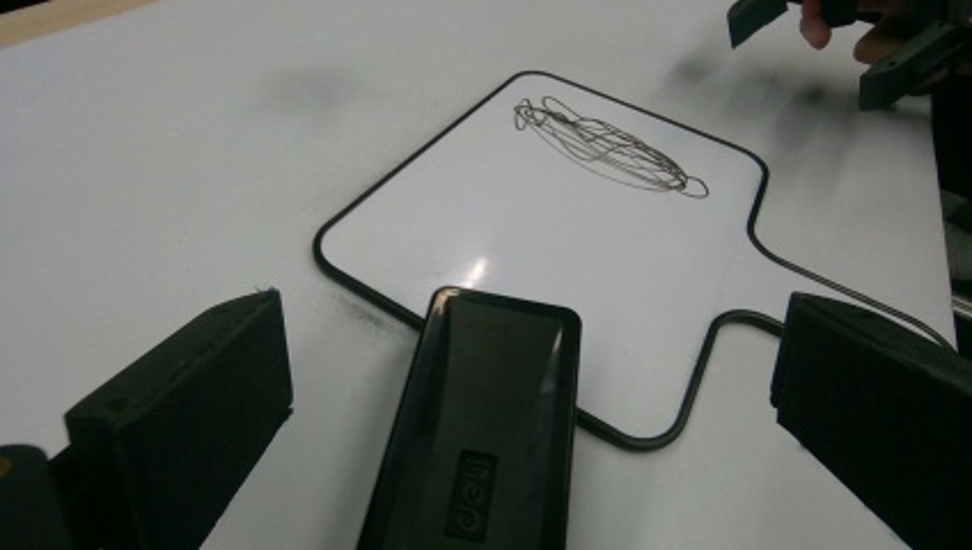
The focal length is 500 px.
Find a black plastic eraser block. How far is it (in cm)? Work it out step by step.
Position in the image: (473, 475)
Endpoints: (398, 418), (572, 432)
Span in the image = √((572 − 398)² + (432 − 418)²) = 175 px
True span ≈ 4.7 cm
Depth = focal length × true span / span in the image = 500 × 4.7 / 175 = 13.4 cm
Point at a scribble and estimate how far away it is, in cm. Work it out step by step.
Position in the image: (594, 143)
Endpoints: (516, 105), (702, 198)
Span in the image = √((702 − 516)² + (198 − 105)²) = 208 px
True span ≈ 11.8 cm
Depth = focal length × true span / span in the image = 500 × 11.8 / 208 = 28.4 cm
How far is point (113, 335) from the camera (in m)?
0.18
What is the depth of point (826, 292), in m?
0.22
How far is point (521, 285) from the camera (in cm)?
20.7
